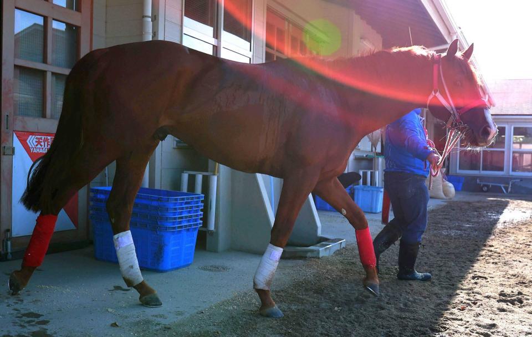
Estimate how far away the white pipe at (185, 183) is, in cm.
469.9
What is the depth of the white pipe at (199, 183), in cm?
459.4
